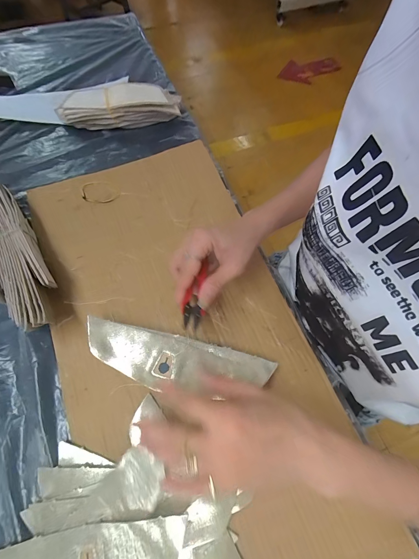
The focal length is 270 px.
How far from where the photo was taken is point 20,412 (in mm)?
292

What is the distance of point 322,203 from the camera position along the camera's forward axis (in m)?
0.248

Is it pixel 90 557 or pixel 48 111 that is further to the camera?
pixel 48 111

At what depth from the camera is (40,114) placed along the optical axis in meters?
0.469

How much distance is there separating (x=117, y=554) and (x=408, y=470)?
0.251 meters

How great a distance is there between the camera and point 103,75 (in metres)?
0.533

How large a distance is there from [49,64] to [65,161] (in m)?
0.299

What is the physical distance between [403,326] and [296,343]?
0.140m

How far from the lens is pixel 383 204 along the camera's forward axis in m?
0.200

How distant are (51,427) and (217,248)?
0.263 m

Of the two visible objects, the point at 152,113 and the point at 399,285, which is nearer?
the point at 399,285

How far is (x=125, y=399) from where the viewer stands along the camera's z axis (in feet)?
0.988

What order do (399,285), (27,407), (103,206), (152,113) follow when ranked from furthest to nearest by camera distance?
1. (152,113)
2. (103,206)
3. (27,407)
4. (399,285)

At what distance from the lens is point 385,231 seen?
0.197 metres

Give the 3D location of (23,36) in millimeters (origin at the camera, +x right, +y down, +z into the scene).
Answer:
(-402, -523, 589)

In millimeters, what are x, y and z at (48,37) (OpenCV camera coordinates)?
(-355, -531, 603)

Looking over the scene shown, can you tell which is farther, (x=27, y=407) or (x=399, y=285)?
(x=27, y=407)

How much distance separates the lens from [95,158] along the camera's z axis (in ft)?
1.472

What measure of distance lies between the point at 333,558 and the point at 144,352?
26.5cm

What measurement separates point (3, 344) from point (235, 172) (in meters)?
1.359

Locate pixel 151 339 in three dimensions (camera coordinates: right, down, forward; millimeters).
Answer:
(-66, 68, 307)

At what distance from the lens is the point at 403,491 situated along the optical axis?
0.699 feet

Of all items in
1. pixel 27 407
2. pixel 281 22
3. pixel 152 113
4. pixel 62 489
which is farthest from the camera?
pixel 281 22
